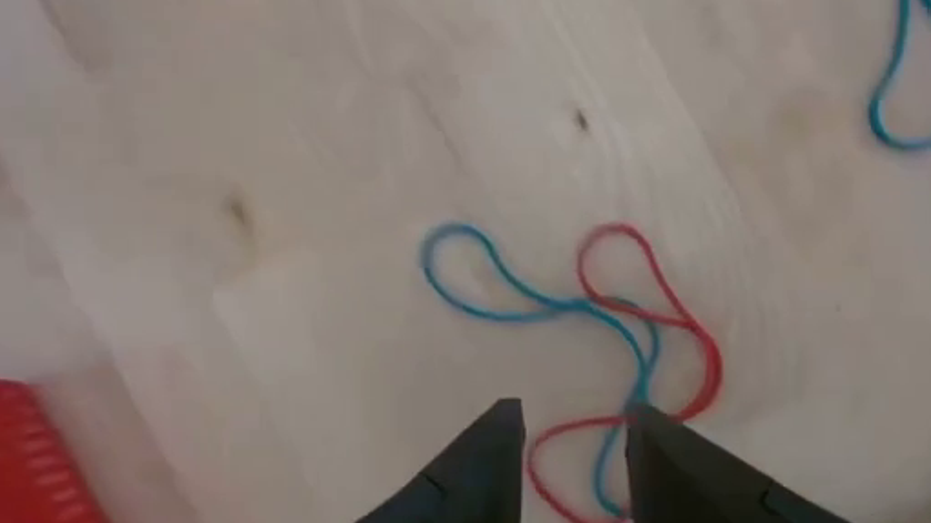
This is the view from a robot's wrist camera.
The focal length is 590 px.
Operator: Is the red basket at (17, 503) still farther away than 5 cm along the line the tool tip is pointing? True or false?
Robot: true
Operator: To line the tool tip up with the red basket, do you move up or down in the image? Tell me briefly.
Robot: I'd say down.
Operator: Does the red basket sit on the left-hand side of the gripper in this picture? True or false?
Robot: true
